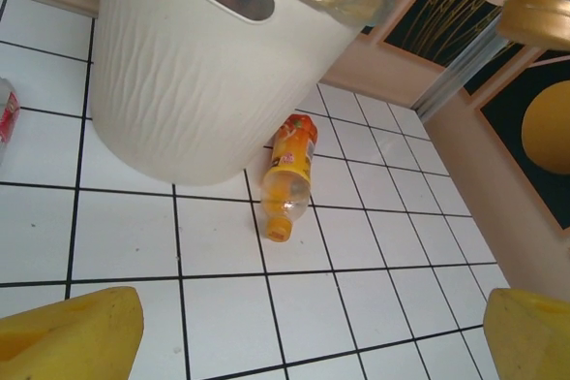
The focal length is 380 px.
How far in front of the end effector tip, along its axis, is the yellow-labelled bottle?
364 millimeters
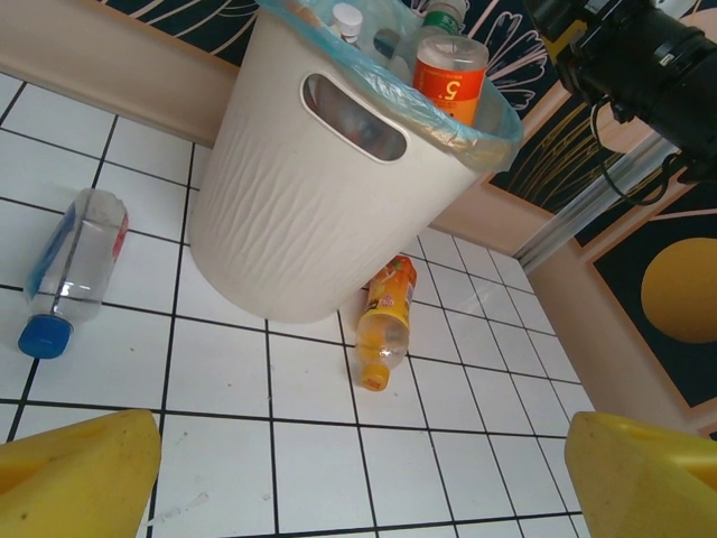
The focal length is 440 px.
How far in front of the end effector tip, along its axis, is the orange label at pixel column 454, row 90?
327 millimeters
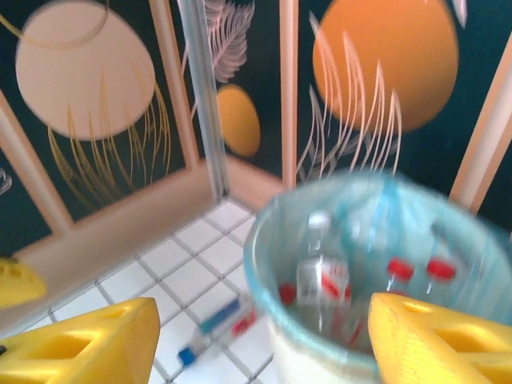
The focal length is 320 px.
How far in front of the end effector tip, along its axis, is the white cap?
317 millimeters
